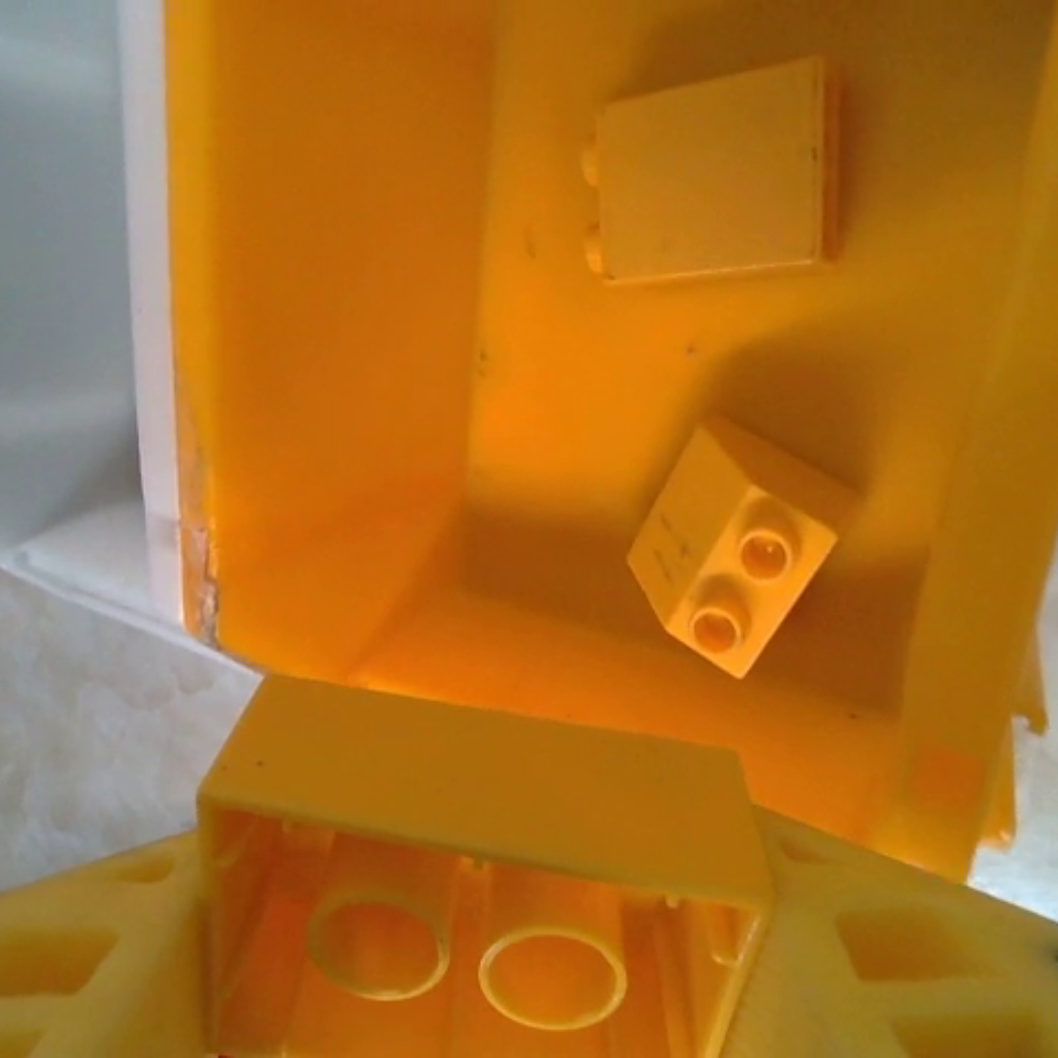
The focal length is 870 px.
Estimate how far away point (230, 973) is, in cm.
7.7
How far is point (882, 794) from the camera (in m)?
0.100
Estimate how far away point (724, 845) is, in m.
0.074
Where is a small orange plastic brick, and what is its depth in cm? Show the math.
Pixel: (743, 523)
Opposite edges: (677, 637), (786, 453)
Span in the image = √((786 - 677)² + (637 - 453)²) = 214 px
Real span ≈ 3.9 cm
Distance = focal length · real span / span in the image = 870 · 3.9 / 214 = 15.9 cm
